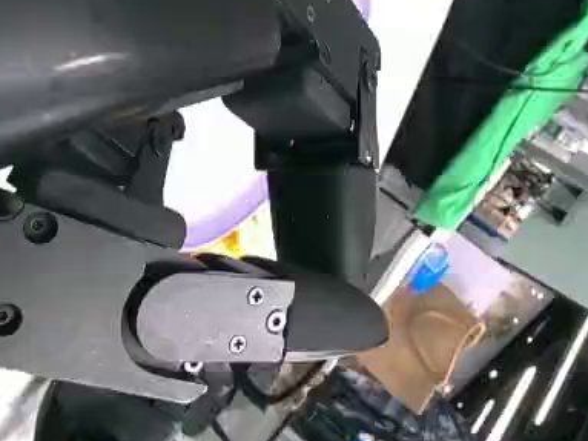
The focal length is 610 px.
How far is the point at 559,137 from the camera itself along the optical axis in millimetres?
1737

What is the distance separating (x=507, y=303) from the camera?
6.540 metres

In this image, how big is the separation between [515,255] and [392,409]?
0.743 meters

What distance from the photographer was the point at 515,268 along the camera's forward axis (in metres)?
1.426

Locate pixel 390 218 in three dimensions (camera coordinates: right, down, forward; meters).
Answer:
(0.187, -0.003, 1.176)

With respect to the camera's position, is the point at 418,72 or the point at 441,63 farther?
the point at 441,63

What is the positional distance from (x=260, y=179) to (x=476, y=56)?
1.938 feet

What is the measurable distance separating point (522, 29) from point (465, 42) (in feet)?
0.276

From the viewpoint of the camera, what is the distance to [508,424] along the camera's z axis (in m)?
5.428

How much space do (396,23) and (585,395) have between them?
514.4cm

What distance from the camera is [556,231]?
148.3cm

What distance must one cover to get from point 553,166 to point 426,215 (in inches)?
26.15

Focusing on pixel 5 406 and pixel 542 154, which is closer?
pixel 5 406

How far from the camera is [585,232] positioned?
1473 millimetres

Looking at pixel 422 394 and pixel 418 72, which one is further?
pixel 422 394

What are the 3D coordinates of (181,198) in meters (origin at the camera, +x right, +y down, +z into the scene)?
(-0.071, -0.014, 0.382)

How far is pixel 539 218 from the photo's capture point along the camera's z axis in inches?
59.76

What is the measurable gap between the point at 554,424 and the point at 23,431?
5.312 meters

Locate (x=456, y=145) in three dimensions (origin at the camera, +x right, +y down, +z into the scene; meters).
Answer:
(0.271, -0.126, 1.012)

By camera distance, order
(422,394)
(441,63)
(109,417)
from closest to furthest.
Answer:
(109,417)
(441,63)
(422,394)

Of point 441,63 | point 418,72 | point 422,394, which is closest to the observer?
point 418,72

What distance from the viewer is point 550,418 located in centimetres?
497.4

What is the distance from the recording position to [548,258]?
1.424 metres
